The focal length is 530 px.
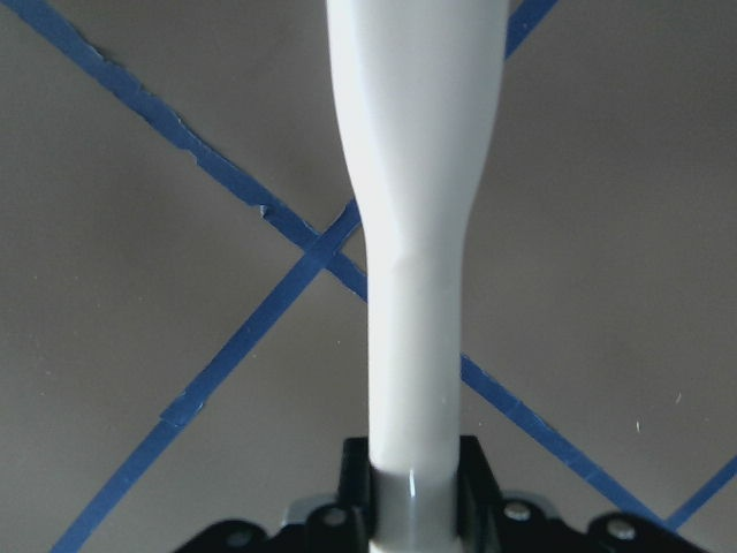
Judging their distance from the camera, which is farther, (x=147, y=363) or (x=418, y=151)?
(x=147, y=363)

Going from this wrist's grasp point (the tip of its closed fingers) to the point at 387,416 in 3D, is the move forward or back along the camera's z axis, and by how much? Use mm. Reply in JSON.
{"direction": "back", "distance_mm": 22}

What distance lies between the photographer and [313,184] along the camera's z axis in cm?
21.0

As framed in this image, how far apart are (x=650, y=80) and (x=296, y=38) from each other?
143mm

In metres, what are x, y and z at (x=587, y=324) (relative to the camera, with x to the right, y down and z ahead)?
(0.098, 0.024, 0.245)

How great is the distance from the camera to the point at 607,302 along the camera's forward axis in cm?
24.3

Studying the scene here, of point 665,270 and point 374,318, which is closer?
point 374,318

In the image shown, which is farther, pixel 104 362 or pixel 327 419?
pixel 327 419

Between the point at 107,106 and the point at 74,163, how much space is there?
0.97 inches

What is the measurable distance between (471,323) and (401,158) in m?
0.12

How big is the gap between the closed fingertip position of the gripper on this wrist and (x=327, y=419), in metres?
0.09

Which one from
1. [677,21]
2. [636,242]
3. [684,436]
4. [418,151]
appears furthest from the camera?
[684,436]

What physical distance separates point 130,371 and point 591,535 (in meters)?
0.18

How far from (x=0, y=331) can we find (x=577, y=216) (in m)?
0.24

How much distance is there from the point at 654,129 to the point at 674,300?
8.0cm

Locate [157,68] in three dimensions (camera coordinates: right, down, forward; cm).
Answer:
(-7.8, -7.3, 19.1)

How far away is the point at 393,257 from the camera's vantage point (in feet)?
0.44

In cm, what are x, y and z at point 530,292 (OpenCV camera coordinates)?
(6.9, 0.9, 23.7)

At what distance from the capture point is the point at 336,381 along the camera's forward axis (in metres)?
0.24

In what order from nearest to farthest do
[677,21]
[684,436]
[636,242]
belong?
[677,21] → [636,242] → [684,436]

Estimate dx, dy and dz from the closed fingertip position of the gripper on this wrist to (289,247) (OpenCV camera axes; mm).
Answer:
(-46, -70, 56)

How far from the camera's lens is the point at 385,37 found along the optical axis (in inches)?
4.89

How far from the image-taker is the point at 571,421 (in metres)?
0.26

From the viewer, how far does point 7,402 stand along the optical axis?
0.715 ft

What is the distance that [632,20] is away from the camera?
20.9 centimetres

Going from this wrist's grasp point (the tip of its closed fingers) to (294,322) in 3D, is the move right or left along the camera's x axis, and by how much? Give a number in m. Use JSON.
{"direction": "left", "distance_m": 0.045}

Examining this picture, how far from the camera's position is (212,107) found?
197 mm
